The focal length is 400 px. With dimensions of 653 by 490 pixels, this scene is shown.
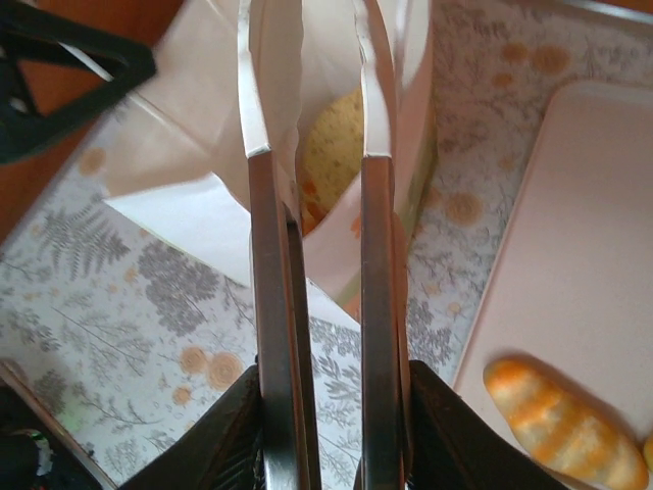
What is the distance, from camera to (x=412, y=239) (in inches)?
16.43

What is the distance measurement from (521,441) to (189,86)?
35.5cm

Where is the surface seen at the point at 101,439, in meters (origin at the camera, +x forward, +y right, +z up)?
(0.433, -0.250, -0.210)

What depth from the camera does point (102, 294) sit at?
1.607ft

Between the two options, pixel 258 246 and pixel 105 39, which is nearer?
pixel 258 246

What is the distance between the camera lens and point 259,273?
8.4 cm

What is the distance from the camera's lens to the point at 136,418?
0.431 m

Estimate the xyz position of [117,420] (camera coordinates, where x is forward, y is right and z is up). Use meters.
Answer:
(0.435, -0.233, -0.189)

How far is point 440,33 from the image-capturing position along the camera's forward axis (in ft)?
1.593

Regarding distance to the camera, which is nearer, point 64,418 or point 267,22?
point 267,22

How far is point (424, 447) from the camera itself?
72 mm

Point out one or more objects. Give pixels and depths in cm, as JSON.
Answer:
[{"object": "loaf", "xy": [331, 138], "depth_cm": 31.5}]

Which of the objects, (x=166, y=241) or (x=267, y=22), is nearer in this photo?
(x=267, y=22)

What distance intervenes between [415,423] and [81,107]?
0.192 meters

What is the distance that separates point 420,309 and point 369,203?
0.325m

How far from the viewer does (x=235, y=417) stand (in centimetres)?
6.6

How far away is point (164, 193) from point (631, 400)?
0.391 meters

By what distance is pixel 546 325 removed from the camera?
361 mm
